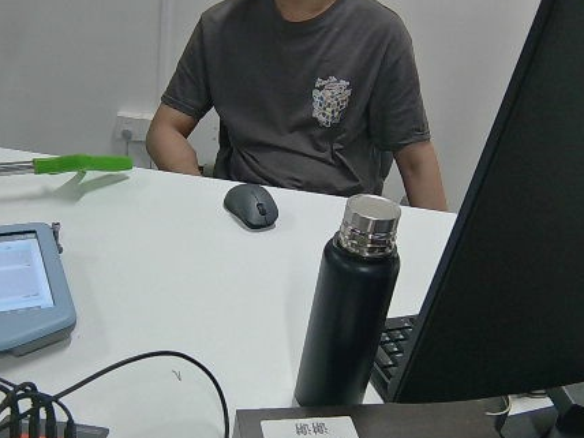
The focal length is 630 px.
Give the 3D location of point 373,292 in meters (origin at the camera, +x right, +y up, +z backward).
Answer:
(0.071, -0.064, -0.547)

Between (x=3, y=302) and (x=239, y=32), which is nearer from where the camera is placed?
(x=3, y=302)

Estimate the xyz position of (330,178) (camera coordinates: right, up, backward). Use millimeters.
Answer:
(80, 84, -1304)

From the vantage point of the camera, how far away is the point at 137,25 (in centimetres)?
213.7

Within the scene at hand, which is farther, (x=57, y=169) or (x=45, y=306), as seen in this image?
(x=57, y=169)

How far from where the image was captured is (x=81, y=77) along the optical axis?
7.299 feet

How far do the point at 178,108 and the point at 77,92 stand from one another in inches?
41.55

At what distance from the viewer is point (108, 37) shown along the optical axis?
7.084ft

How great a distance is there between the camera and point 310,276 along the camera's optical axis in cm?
84.7

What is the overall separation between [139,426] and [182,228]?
1.216 feet

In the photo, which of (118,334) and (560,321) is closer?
(560,321)

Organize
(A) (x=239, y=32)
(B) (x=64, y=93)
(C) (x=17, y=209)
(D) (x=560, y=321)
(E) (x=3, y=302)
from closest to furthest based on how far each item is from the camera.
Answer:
(D) (x=560, y=321) < (E) (x=3, y=302) < (C) (x=17, y=209) < (A) (x=239, y=32) < (B) (x=64, y=93)

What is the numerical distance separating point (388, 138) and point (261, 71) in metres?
0.294

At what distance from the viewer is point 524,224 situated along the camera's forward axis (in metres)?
0.393

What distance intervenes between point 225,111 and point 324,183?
0.264 metres

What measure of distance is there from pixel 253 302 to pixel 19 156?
51.5cm

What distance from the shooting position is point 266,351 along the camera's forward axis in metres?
0.700

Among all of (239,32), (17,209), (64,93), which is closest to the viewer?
(17,209)

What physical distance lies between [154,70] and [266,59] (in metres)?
1.023

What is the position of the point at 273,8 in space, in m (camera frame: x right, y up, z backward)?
(-0.037, 0.420, -1.285)

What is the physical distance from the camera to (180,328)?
71.4 centimetres

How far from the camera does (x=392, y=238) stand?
54.2cm

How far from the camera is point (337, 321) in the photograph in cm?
56.3
